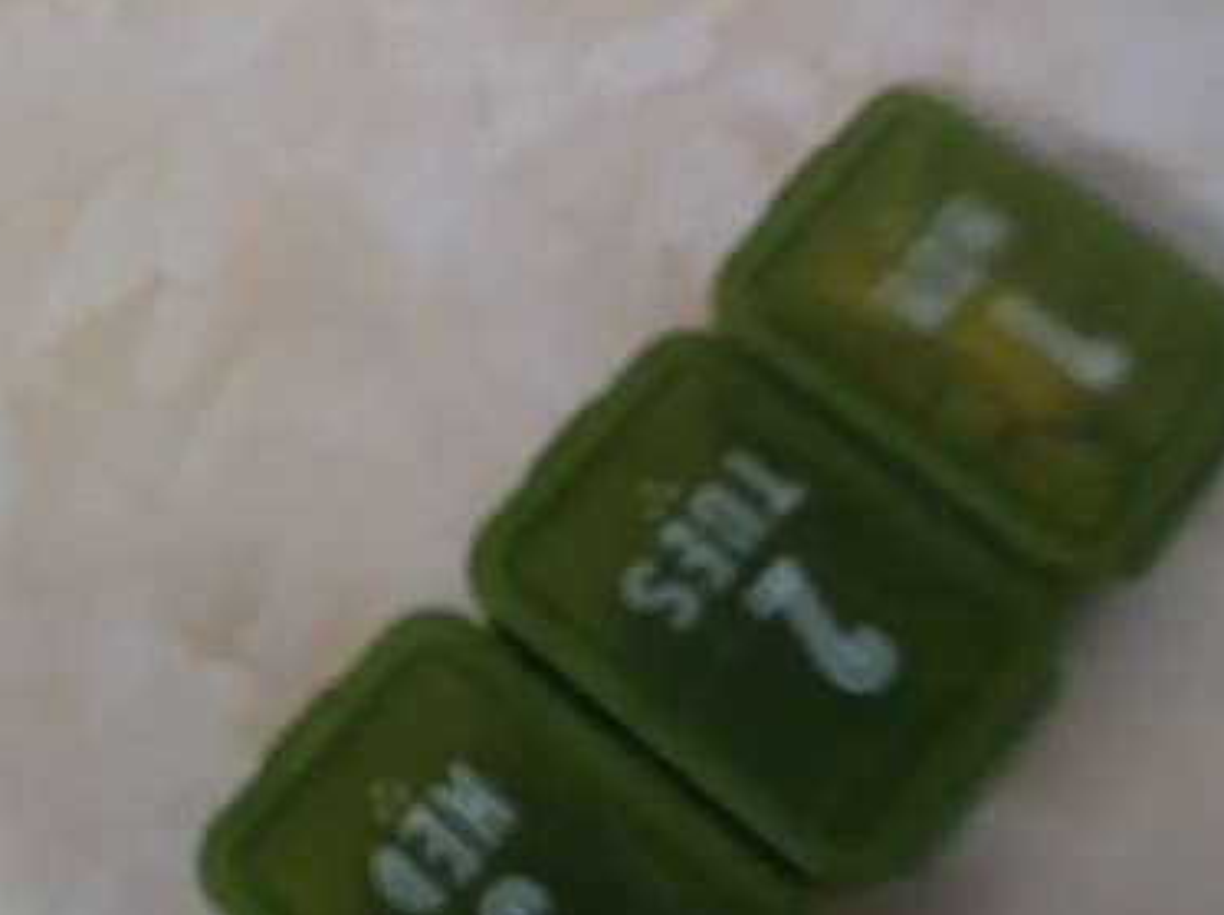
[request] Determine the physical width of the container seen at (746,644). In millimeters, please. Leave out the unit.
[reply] 28
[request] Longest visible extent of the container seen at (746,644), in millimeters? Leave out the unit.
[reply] 41
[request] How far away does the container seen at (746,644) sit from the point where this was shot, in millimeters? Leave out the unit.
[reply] 121
